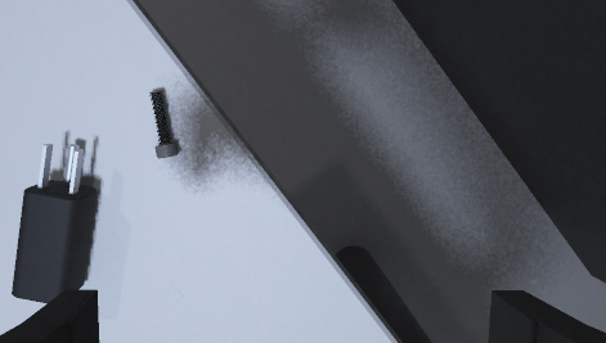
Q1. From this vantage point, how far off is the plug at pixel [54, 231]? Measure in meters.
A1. ~0.194 m

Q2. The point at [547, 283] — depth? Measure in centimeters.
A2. ~115.0 cm

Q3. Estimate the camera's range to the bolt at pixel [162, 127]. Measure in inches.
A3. ~8.4 in

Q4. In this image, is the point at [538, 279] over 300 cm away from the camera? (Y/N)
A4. N

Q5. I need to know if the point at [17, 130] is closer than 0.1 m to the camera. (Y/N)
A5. N

